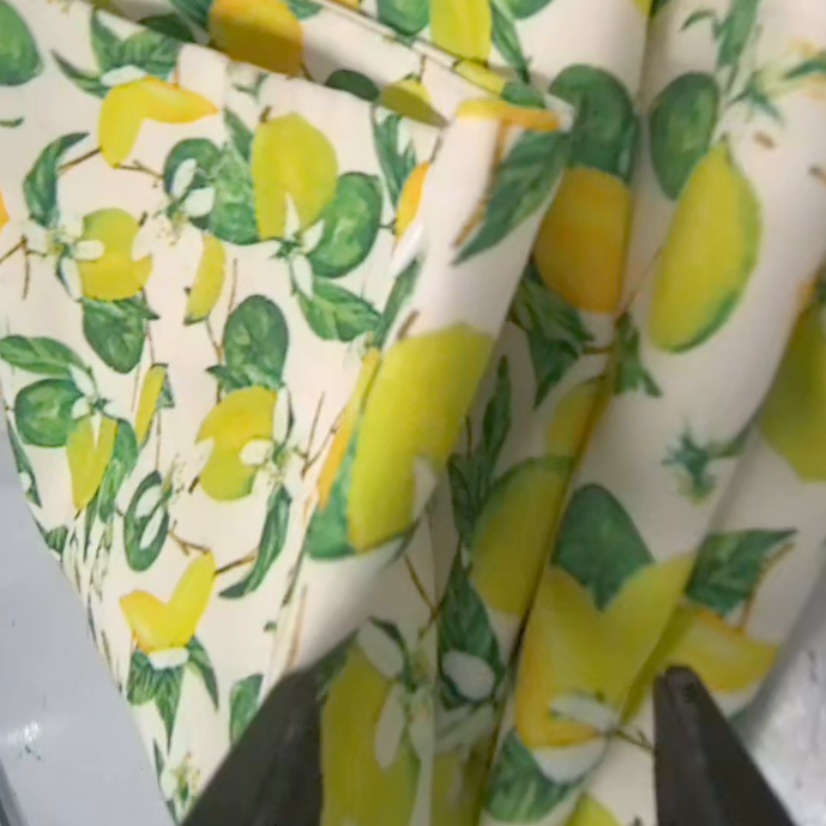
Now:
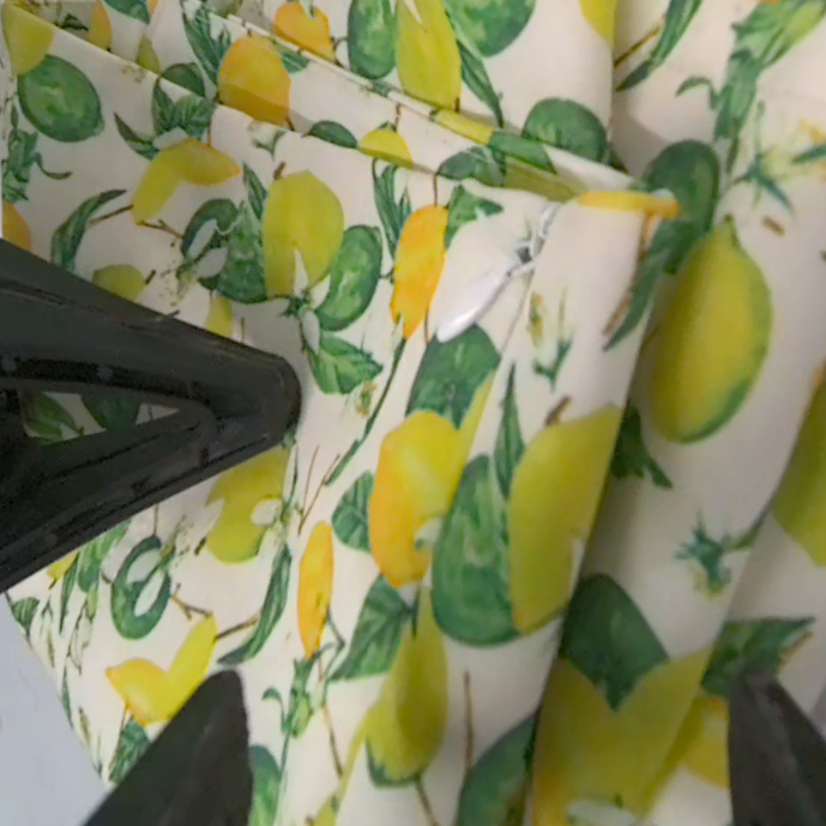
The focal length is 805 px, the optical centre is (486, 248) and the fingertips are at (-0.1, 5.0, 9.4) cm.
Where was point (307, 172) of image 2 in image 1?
[295, 115]
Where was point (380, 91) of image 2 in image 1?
[405, 42]
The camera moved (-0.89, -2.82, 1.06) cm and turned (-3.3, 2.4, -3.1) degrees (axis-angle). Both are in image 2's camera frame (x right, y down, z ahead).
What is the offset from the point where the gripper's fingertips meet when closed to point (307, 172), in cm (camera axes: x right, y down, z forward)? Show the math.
Match in image 1: (295, 115)
Lens distortion: small
With the camera's turn undone = (295, 115) rotated by (3.3, -2.4, 3.1) degrees = (265, 54)
Disparity in y = 54 − 172 = -118 px
Pixels from centre = 54 − 248 = -194 px
Depth = (focal length × move down − pixels from centre × move ahead) ÷ disparity = (805 × (-2.82) − (-194) × 1.06) ÷ (-118) = (-2270.1 − (-205.64)) ÷ (-118) = -2064.46 ÷ (-118) = 17.5 cm
Right of the camera = (x − centre x) × depth ÷ focal length = (307 − 486) × 17.5 ÷ 805 = -3.9 cm
Down from the camera = (y − centre y) × depth ÷ focal length = (172 − 248) × 17.5 ÷ 805 = -1.7 cm
From the fingertips = (right, down, depth) − fingertips = (-3.9, -1.7, 17.5) − (-0.1, 5.0, 9.4) = (-3.8, -6.7, 8.1) cm
Is that point where the fingertips would close? no
